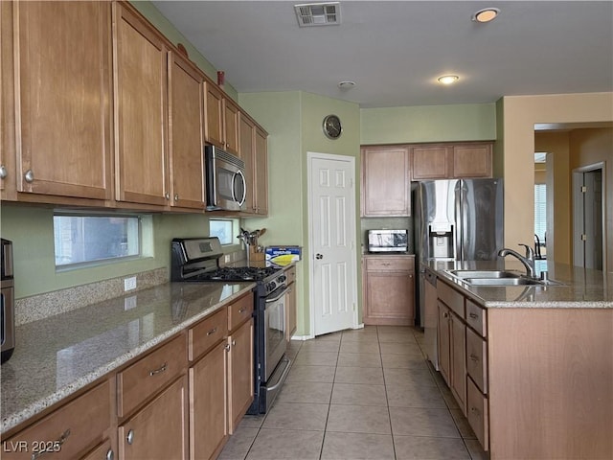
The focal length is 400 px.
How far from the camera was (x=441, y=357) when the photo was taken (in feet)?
9.82

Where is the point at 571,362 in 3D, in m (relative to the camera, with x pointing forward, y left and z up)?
(1.82, -1.19, -0.60)

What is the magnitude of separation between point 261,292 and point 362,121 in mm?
3170

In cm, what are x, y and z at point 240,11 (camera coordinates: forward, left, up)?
(267, 43, 144)

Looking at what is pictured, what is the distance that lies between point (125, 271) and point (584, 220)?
257 inches

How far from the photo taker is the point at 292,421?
2559 mm

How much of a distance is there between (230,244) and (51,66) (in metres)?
2.91

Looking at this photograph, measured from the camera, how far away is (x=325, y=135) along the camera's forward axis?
14.9 ft

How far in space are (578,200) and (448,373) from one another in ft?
16.1

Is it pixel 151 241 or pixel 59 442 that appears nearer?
pixel 59 442

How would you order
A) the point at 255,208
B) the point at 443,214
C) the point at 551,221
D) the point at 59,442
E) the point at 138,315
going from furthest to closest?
the point at 551,221 → the point at 443,214 → the point at 255,208 → the point at 138,315 → the point at 59,442

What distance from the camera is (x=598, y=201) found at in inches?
238

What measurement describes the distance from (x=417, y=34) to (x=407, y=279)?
2799 millimetres

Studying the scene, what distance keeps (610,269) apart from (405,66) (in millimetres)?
4035

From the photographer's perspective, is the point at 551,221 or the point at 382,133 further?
the point at 551,221

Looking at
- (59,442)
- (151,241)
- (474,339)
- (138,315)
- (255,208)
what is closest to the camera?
(59,442)

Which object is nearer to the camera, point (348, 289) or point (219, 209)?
point (219, 209)

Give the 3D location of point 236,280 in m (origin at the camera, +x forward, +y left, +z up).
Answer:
(2.64, 0.46, -0.33)

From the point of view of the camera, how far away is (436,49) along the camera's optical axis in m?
3.29

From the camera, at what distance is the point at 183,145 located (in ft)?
7.33

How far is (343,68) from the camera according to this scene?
3.69 meters

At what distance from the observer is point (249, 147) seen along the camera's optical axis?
11.9 ft

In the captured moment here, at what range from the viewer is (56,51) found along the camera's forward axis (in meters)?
1.29
